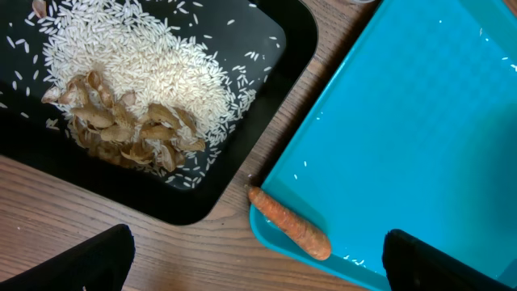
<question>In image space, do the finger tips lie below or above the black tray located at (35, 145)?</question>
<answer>Below.</answer>
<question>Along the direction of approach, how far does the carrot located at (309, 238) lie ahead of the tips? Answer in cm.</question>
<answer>Roughly 11.4 centimeters.</answer>
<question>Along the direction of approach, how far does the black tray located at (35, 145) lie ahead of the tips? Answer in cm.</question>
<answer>Roughly 10.3 centimeters.</answer>
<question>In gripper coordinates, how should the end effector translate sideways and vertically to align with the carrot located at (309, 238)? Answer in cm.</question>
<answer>4.9 centimeters to the right, 11.5 centimeters down.</answer>
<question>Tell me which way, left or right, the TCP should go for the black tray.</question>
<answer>Left.</answer>
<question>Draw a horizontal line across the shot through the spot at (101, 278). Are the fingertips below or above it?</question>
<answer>Above.</answer>
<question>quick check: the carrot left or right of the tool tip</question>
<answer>Right.</answer>
